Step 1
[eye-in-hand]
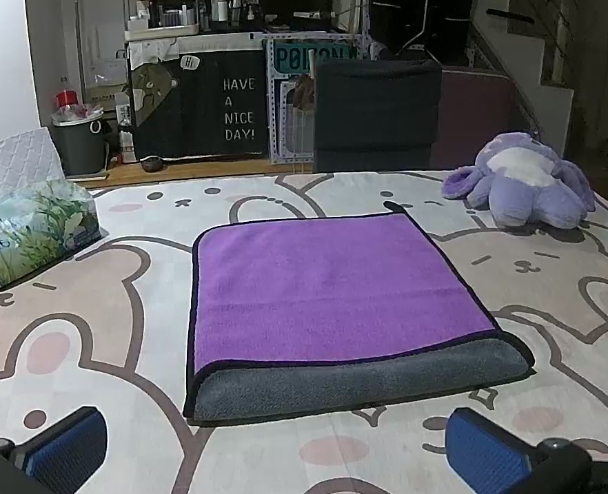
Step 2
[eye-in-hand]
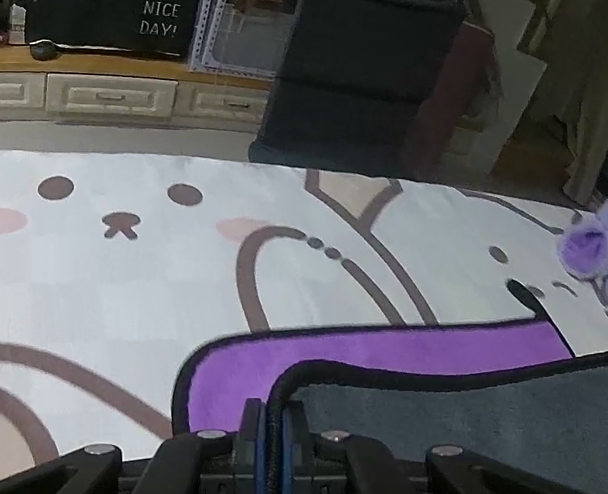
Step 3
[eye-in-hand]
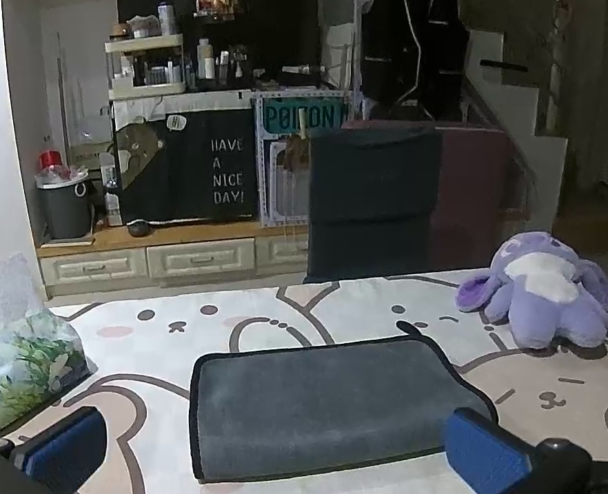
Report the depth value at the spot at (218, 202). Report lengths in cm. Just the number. 228
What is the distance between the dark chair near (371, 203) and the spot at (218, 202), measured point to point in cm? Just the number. 105
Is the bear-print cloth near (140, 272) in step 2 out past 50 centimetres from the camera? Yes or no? No
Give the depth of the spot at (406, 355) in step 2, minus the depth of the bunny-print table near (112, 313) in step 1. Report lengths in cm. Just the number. -20
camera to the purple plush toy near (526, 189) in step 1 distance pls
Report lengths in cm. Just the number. 66
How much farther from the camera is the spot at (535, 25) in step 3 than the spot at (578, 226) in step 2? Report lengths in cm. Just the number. 168
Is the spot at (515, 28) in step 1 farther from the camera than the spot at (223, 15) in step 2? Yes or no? Yes
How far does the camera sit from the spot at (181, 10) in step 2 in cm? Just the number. 169
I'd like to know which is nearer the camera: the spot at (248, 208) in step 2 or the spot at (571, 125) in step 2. spot at (248, 208) in step 2
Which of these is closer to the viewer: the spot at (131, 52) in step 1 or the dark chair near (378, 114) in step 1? dark chair near (378, 114) in step 1
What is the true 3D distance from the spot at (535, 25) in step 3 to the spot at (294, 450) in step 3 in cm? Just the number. 242
